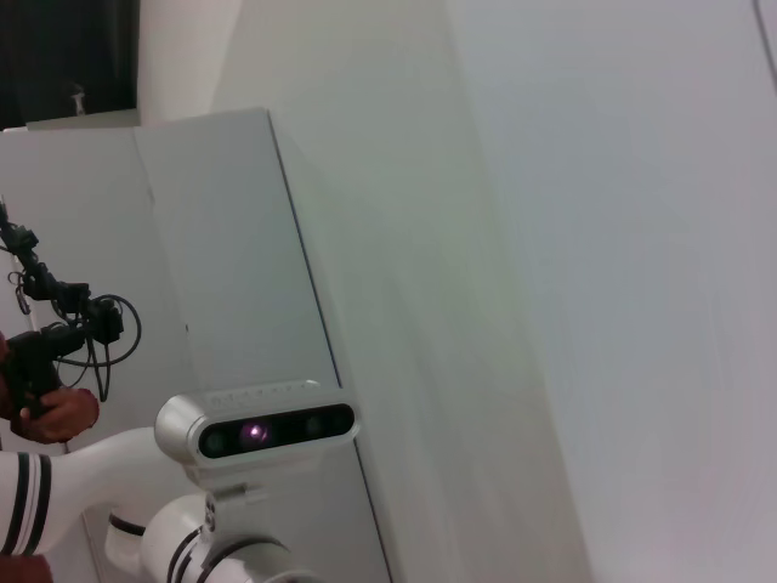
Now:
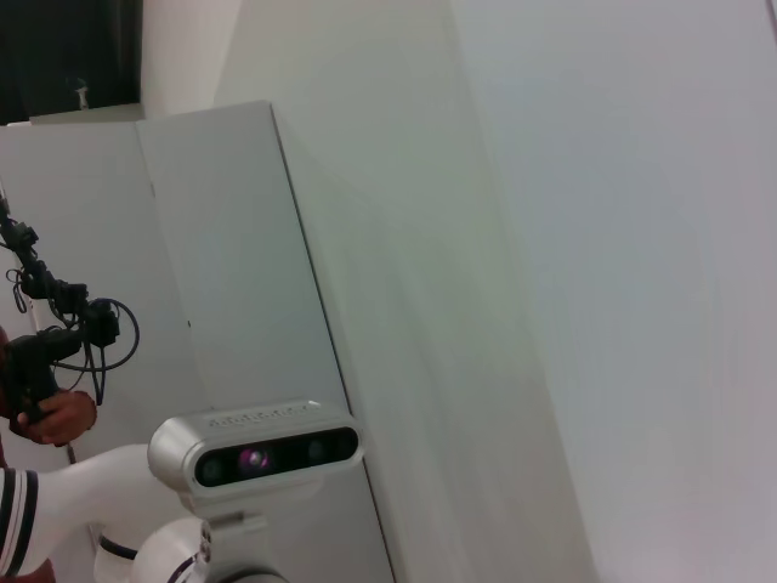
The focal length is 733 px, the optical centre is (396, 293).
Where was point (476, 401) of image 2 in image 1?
[472, 403]
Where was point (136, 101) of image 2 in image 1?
[133, 107]
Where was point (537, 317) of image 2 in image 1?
[530, 318]
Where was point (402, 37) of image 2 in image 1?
[398, 43]
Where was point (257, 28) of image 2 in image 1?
[254, 34]
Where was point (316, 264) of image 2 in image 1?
[312, 268]
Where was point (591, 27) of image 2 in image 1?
[582, 34]
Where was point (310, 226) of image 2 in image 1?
[306, 230]
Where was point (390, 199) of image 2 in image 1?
[386, 204]
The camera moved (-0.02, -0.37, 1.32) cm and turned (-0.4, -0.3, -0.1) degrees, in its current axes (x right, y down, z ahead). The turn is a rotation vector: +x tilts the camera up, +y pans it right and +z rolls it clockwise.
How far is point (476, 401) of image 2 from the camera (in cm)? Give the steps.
In image 1: (472, 403)
Lens distortion: small
Without the rotation = (472, 403) rotated by (0.4, 0.3, 0.1) degrees = (476, 398)
Parallax in y = 398 - 401 = -3 px, too small to triangulate
Depth ~ 128.8 cm
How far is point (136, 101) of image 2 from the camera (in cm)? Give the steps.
In image 1: (133, 107)
Lens distortion: small
Without the rotation = (133, 107) rotated by (0.4, 0.3, 0.1) degrees = (137, 101)
Parallax in x = 137 - 136 = 1 px, too small to triangulate
Depth ~ 429.7 cm
